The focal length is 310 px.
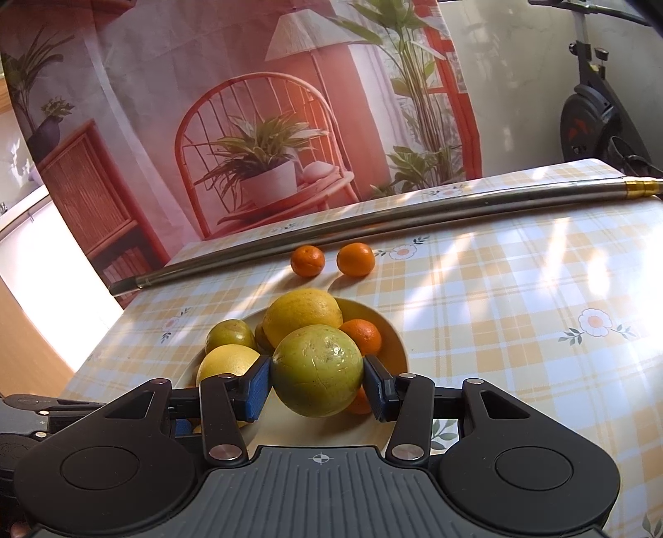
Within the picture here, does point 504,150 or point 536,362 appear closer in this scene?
point 536,362

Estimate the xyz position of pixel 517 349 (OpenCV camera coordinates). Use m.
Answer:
(0.141, 0.043, 0.183)

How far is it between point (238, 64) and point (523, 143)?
1.24 m

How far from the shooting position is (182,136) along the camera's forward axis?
60.5 centimetres

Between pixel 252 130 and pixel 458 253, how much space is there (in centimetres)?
57.7

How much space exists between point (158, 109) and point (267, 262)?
1.609ft

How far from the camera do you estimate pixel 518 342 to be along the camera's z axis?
187mm

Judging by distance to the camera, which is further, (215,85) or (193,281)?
(215,85)

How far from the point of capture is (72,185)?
540 mm

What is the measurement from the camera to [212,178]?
2.229 feet

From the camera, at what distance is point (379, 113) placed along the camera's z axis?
73.4 cm

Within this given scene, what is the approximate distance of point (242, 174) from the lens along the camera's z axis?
69.7cm

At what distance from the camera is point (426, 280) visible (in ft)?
0.93

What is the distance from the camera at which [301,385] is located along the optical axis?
11.9 centimetres

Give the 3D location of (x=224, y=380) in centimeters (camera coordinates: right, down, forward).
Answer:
(-3.1, 3.0, 9.7)

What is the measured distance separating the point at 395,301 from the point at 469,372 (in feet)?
0.34

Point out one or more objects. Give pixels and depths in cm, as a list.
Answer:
- green-yellow orange [317,369]: 11.9 cm
- backdrop [166,83]: 52.8 cm

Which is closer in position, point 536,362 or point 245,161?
point 536,362
